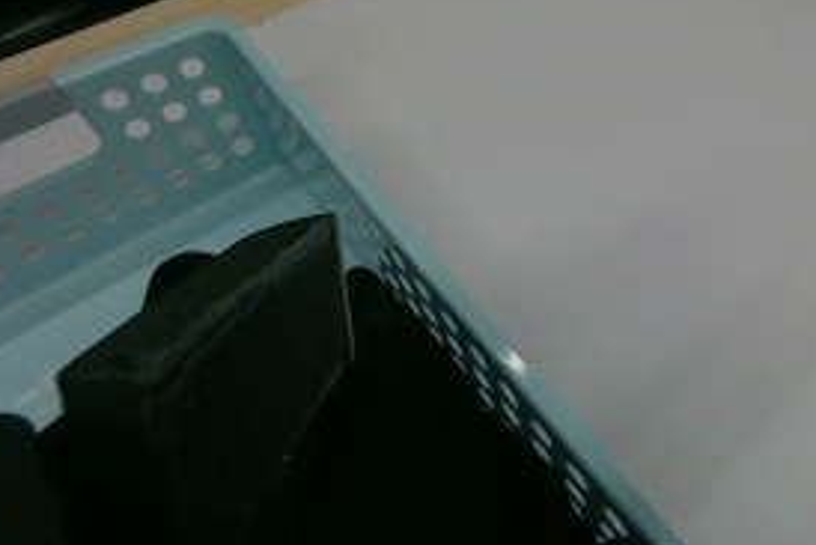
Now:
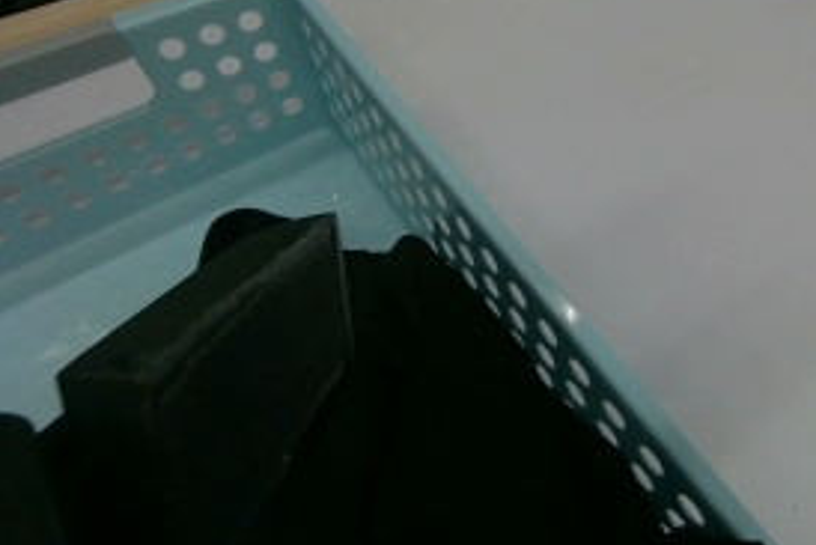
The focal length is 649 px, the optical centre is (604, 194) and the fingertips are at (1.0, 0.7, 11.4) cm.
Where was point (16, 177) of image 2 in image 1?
out of view
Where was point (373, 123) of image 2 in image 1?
[314, 161]
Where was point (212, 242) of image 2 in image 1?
[158, 287]
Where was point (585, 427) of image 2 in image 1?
[524, 447]
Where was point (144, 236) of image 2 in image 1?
[101, 283]
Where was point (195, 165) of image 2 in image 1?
[148, 210]
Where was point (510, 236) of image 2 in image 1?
[439, 267]
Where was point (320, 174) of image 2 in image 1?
[272, 212]
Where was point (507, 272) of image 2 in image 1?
[437, 301]
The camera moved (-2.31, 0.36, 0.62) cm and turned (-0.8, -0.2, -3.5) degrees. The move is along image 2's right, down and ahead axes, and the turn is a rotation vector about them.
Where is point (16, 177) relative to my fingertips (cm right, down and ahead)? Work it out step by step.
In image 1: out of view, so can't triangulate
Depth ≈ 24.5 cm
Right of the camera ≈ -22.5 cm
Down from the camera ≈ -0.7 cm
From the fingertips = (right, down, depth) − fingertips = (-22.5, -0.7, 24.5) − (1.0, 0.7, 11.4) = (-23.5, -1.4, 13.1) cm
Would closing now pinch that exact spot? no
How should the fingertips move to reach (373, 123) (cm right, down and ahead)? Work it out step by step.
In image 1: (314, 161)
Lens distortion: small
Corrected for the turn = (314, 161) rotated by (0.8, 0.2, 3.5) degrees = (319, 134)
Disparity in x = 319 − 373 = -54 px
Pixels from centre = 319 − 604 = -285 px
Depth = (focal length × move right − pixels from centre × move ahead) / disparity = (649 × (-2.31) − (-285) × 0.62) / (-54) = (-1499.19 − (-176.7)) / (-54) = -1322.49 / (-54) = 24.5 cm
Right of the camera = (x − centre x) × depth / focal length = (373 − 604) × 24.5 / 649 = -8.7 cm
Down from the camera = (y − centre y) × depth / focal length = (123 − 194) × 24.5 / 649 = -2.7 cm
From the fingertips = (right, down, depth) − fingertips = (-8.7, -2.7, 24.5) − (1.0, 0.7, 11.4) = (-9.7, -3.4, 13.1) cm
Would closing now pinch that exact spot? no
